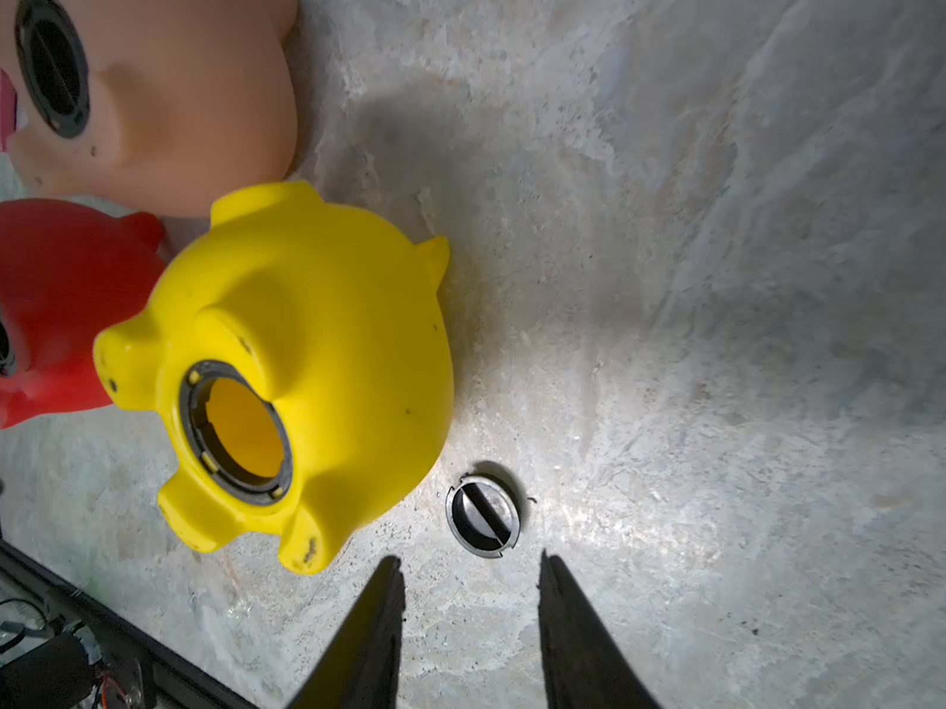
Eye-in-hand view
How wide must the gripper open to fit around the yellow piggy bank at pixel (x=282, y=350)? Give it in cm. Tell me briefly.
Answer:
Best guess: 10.0 centimetres.
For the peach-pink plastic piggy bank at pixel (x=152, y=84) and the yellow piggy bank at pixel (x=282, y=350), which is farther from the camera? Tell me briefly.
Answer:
The peach-pink plastic piggy bank, by depth.
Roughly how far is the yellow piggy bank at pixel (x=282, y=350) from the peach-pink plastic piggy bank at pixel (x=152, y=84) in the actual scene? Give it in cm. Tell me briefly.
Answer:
Around 11.2 centimetres.
